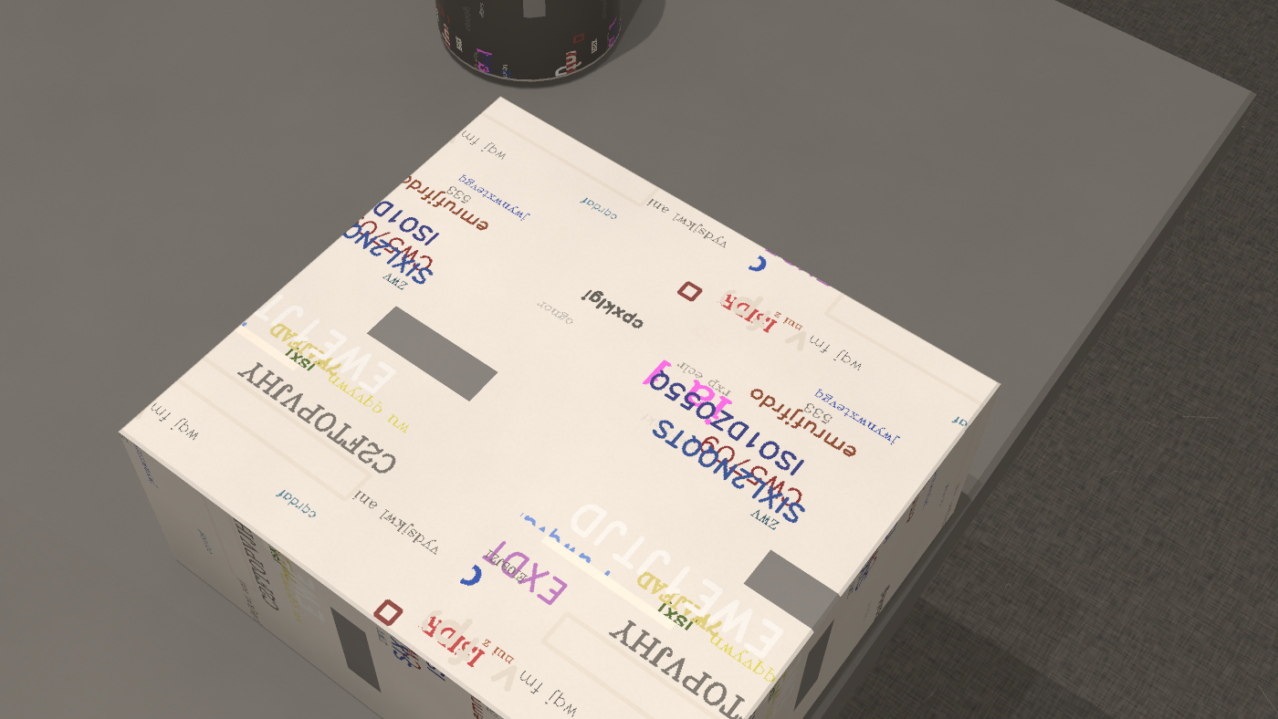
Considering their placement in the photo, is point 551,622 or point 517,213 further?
point 517,213

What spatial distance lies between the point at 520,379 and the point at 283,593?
7.9 centimetres

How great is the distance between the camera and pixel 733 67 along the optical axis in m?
0.559

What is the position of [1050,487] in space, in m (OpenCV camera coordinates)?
(0.357, 0.111, 1.372)

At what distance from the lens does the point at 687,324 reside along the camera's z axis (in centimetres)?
40.9

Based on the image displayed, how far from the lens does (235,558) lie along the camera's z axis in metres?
0.398

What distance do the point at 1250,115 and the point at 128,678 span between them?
1.484 m

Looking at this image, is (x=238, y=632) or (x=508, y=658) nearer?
(x=508, y=658)

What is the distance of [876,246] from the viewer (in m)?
0.513

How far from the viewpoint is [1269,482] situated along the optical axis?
138.1 centimetres

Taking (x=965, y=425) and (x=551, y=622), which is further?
(x=965, y=425)

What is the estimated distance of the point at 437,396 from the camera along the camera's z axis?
394 mm

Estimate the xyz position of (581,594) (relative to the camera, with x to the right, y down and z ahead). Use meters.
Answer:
(-0.013, 0.054, 0.363)

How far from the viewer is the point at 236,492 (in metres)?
0.377

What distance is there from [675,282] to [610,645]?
0.347 feet

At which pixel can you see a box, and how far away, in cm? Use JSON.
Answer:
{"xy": [560, 451], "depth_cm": 38.6}

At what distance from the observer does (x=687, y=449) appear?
1.269ft

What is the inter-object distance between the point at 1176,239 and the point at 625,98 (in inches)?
44.24
